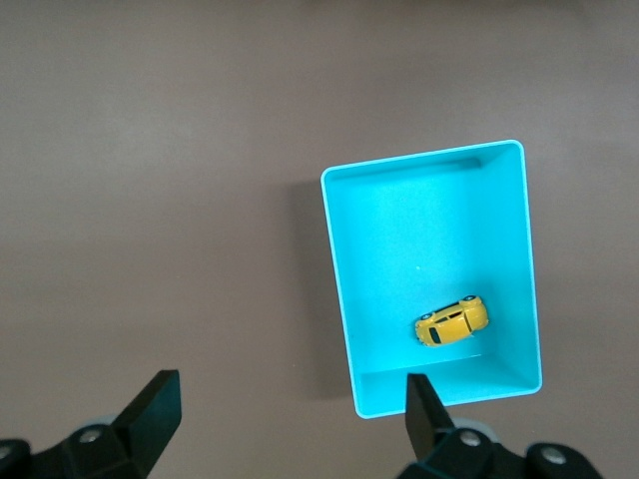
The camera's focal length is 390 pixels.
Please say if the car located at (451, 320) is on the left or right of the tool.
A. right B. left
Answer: A
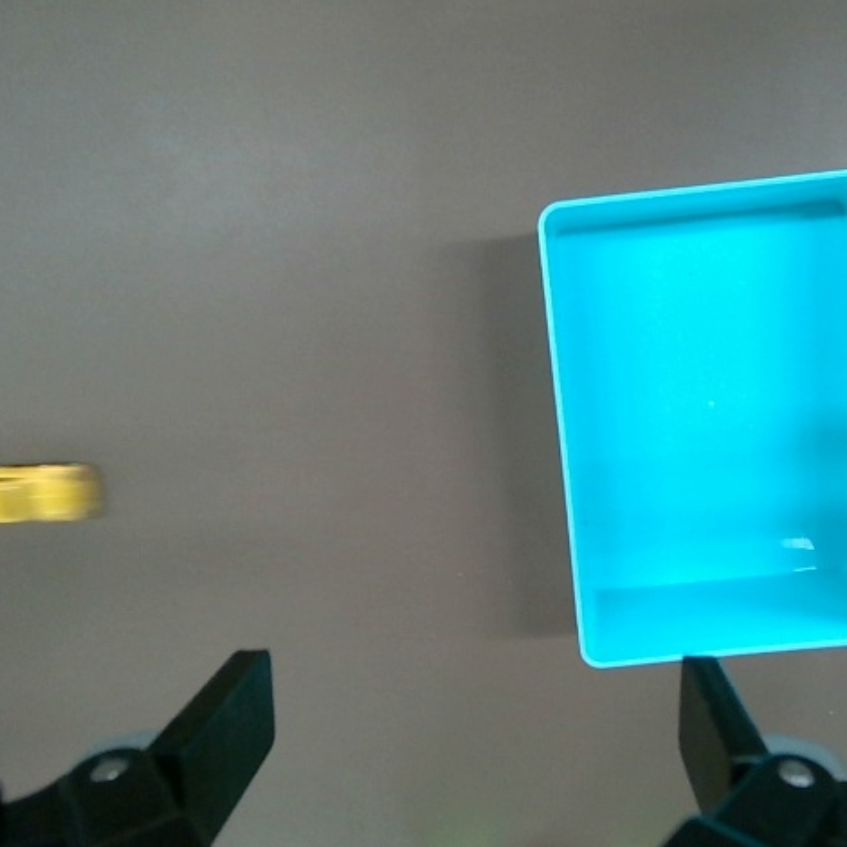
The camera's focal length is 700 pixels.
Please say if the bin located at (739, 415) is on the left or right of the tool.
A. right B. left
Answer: A
